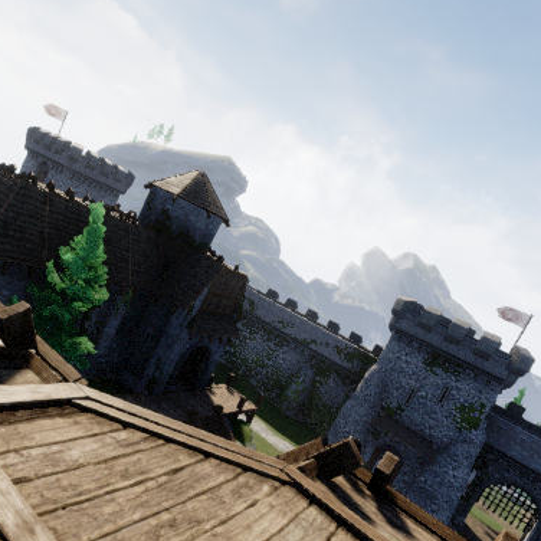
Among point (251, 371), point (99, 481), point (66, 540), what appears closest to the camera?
point (66, 540)

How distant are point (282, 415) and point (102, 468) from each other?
49637 mm

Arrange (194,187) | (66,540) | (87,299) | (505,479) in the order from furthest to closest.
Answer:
(505,479) > (194,187) > (87,299) > (66,540)

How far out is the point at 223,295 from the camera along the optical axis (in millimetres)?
29544

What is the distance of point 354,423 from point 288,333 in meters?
12.7

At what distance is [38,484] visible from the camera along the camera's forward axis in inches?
108

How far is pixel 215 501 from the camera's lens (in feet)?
12.0

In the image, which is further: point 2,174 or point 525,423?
point 525,423

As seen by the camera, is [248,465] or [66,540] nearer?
[66,540]

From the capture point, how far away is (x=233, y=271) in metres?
29.3

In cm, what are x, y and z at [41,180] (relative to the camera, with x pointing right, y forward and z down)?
(-3153, 5898, -1233)

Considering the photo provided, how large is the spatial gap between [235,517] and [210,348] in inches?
1083

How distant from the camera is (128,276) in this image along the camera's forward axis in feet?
83.6

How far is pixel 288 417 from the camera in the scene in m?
50.8

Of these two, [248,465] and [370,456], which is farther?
[370,456]

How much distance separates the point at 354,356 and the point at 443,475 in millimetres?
13532

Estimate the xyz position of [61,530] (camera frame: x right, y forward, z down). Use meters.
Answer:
(-1.23, 2.51, 1.52)

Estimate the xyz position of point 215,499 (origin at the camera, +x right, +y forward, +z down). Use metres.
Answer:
(-0.47, 3.67, 1.86)

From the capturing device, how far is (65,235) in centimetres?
2154

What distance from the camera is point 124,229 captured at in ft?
84.5

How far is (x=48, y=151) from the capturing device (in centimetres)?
5706

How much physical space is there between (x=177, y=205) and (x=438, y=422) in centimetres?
3157

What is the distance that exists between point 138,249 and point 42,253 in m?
7.16
